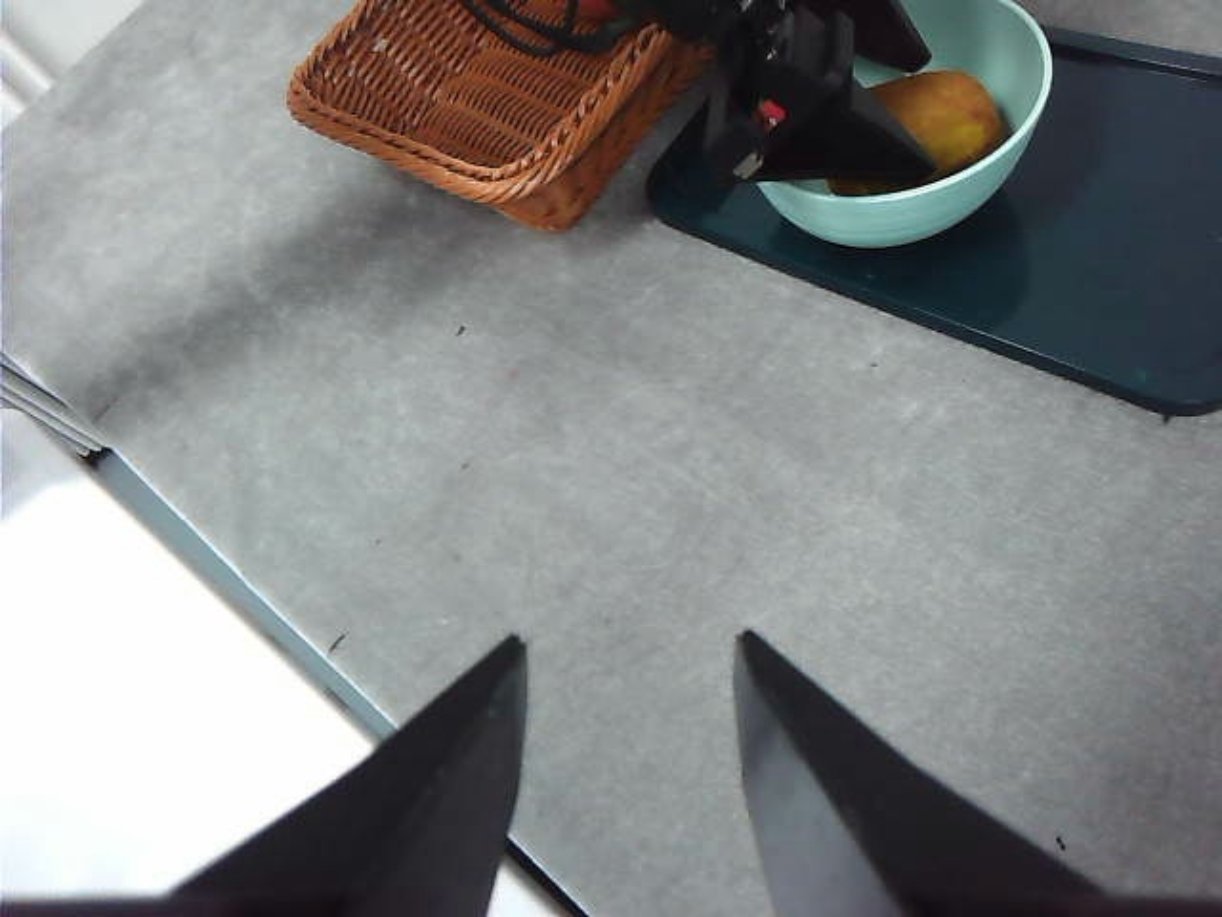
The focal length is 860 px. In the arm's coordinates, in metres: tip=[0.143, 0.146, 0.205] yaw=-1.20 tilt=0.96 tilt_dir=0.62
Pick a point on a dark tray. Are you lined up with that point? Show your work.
Dark tray: at (1083, 276)
Where the gripper would land if it went straight down: (822, 843)
Offset right in the image ≈ 0.123 m
Offset up in the image ≈ 0.197 m
Image right, in the arm's axes = (cos(yaw), sin(yaw)) = (cos(-1.20), sin(-1.20)) = (0.362, -0.932)
Image up, in the arm's axes = (-sin(yaw), cos(yaw)) = (0.932, 0.362)
Move = offset right * image right + offset up * image up = 0.123 * (0.362, -0.932) + 0.197 * (0.932, 0.362) = (0.228, -0.043) m
Goal = tip + move = (0.143, 0.146) + (0.228, -0.043) = (0.371, 0.103) m
Length of the move = sqrt(0.228^2 + (-0.043)^2) = 0.232 m
Lined up (within 0.02 m)? 0.232 >= 0.02, so no
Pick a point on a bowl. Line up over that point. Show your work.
Bowl: at (990, 39)
Where the gripper would land if it went straight down: (822, 843)
Offset right in the image ≈ 0.105 m
Offset up in the image ≈ 0.282 m
Image right, in the arm's axes = (cos(yaw), sin(yaw)) = (cos(-1.20), sin(-1.20)) = (0.362, -0.932)
Image up, in the arm's axes = (-sin(yaw), cos(yaw)) = (0.932, 0.362)
Move = offset right * image right + offset up * image up = 0.105 * (0.362, -0.932) + 0.282 * (0.932, 0.362) = (0.301, 0.004) m
Goal = tip + move = (0.143, 0.146) + (0.301, 0.004) = (0.444, 0.150) m
Length of the move = sqrt(0.301^2 + 0.004^2) = 0.301 m
Lined up to begin with (within 0.02 m)? 0.301 >= 0.02, so no
